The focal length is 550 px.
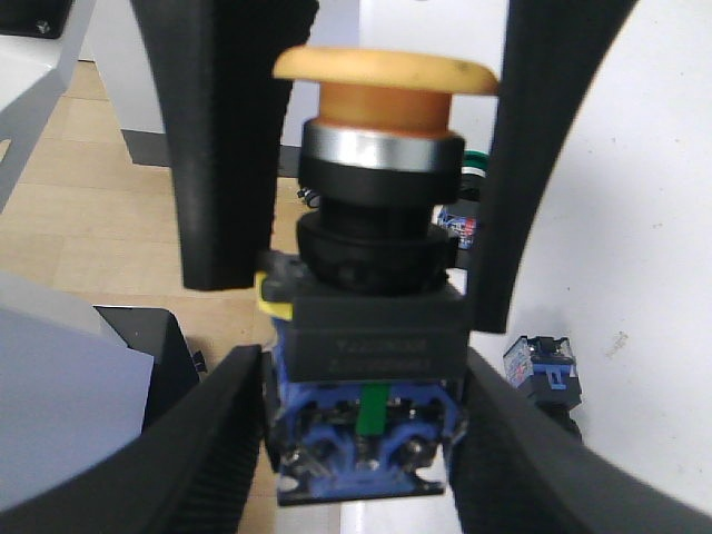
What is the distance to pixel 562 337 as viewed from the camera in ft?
1.070

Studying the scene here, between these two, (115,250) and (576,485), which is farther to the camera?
(115,250)

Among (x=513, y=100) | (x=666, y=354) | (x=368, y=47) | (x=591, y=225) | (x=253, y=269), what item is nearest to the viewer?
(x=513, y=100)

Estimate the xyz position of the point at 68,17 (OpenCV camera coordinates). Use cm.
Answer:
(-19.5, -16.3, 37.9)

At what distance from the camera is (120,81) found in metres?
1.083

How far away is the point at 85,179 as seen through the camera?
121.4 centimetres

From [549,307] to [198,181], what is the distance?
304 millimetres

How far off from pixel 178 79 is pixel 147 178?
1228 mm

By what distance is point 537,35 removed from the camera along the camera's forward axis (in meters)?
0.080

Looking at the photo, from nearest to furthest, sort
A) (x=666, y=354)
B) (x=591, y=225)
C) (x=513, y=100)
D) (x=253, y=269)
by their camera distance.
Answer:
(x=513, y=100)
(x=253, y=269)
(x=666, y=354)
(x=591, y=225)

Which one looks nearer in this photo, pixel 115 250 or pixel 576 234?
pixel 576 234

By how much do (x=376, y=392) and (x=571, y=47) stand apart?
0.210ft

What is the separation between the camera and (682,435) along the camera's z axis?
0.336 metres

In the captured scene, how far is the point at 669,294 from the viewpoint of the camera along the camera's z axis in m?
0.364

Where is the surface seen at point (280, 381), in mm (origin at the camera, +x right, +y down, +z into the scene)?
(-13, 22, 97)

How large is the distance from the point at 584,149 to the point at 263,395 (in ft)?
1.253

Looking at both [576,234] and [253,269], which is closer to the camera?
[253,269]

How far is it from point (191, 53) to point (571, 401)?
275mm

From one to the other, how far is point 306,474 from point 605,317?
306 millimetres

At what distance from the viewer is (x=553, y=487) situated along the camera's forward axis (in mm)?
66

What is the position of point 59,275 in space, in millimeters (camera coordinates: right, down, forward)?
(-589, 42, 1109)

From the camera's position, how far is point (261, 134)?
99 mm

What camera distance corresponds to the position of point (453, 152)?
0.090 metres
